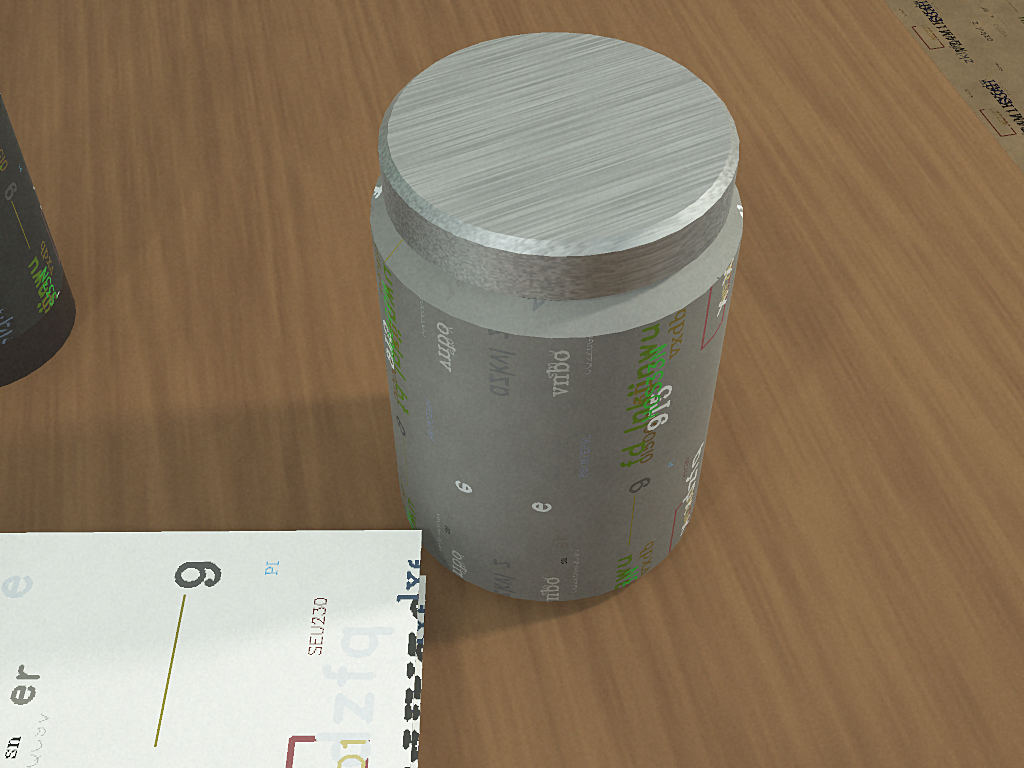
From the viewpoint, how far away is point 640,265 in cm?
23.5

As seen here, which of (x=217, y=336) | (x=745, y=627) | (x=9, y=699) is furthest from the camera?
(x=217, y=336)

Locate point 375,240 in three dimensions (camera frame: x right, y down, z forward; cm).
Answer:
(-2.8, -2.9, 25.8)

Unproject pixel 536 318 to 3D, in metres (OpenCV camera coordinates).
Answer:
(0.005, -0.012, 0.240)

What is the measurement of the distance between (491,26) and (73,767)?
1.069 feet

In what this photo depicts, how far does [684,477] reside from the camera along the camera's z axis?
297 millimetres

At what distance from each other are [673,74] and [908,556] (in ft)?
0.467

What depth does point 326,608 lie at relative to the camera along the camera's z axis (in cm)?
29.0

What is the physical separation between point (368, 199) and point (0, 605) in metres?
0.185

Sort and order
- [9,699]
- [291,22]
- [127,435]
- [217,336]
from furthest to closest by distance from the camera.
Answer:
[291,22] → [217,336] → [127,435] → [9,699]

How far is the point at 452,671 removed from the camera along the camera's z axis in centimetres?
30.2

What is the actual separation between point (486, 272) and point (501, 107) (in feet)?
0.134

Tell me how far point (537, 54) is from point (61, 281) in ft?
0.579

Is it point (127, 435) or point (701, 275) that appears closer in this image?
point (701, 275)

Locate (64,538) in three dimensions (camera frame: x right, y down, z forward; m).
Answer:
(-0.108, 0.037, 0.303)

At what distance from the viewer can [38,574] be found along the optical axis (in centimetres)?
29.7

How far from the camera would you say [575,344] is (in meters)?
0.241

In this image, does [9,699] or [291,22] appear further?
[291,22]

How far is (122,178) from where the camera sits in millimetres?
428

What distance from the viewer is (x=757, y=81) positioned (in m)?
0.465

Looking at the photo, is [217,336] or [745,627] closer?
[745,627]

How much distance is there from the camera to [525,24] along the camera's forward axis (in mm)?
491

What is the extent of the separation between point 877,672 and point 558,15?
296 millimetres
